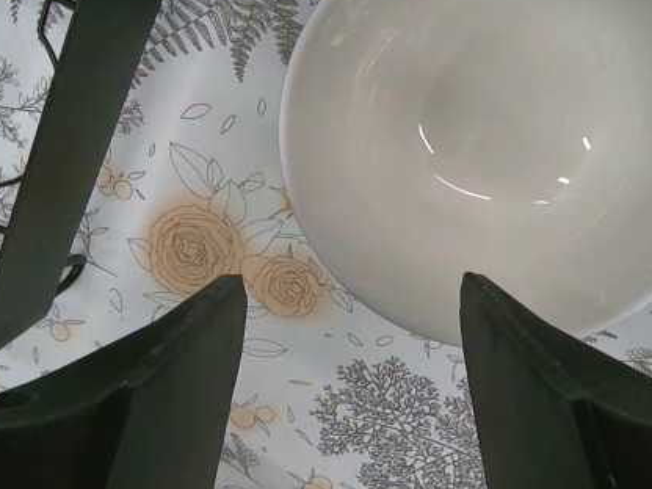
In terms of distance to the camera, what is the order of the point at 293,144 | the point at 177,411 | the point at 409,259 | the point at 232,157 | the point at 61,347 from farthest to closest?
the point at 61,347, the point at 232,157, the point at 409,259, the point at 293,144, the point at 177,411

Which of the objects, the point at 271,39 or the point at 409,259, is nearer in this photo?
the point at 409,259

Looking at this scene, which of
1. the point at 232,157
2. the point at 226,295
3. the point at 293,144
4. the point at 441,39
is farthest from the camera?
the point at 232,157

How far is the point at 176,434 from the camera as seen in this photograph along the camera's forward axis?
9.7 centimetres

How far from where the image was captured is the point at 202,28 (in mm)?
224

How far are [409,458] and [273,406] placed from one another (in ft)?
0.205

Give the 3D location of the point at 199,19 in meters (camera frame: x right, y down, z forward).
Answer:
(-0.046, -0.082, 0.223)

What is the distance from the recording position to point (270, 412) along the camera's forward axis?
272 mm

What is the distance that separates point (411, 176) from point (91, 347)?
16.1cm

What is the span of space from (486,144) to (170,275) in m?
0.138

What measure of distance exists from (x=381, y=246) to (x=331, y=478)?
139 millimetres

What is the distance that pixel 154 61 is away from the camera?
231mm

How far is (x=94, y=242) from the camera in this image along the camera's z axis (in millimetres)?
261

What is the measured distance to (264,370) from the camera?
10.47 inches

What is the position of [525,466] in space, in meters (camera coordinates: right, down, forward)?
(0.029, 0.033, 0.091)

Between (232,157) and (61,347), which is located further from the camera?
(61,347)

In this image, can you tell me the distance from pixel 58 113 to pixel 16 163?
0.308 ft

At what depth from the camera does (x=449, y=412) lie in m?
0.256

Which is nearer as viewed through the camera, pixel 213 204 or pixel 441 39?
pixel 441 39

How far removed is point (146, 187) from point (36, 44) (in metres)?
0.068

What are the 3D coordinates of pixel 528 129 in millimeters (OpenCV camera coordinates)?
(72, -41, 213)

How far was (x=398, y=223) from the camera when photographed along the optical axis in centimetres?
19.9

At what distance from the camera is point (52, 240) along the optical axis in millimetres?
221
